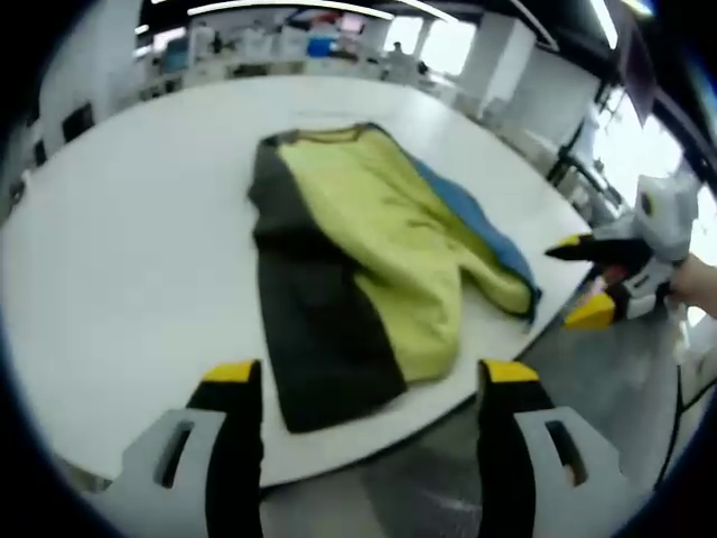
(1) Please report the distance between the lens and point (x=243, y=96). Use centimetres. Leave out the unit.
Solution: 49.7
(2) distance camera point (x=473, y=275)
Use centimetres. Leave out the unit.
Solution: 21.7
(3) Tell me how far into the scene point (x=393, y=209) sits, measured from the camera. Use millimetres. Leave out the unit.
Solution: 275
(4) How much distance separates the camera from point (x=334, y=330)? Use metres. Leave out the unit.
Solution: 0.172
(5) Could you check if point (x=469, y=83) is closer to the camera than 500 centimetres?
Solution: yes
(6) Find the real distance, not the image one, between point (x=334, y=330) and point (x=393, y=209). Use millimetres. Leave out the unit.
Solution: 163
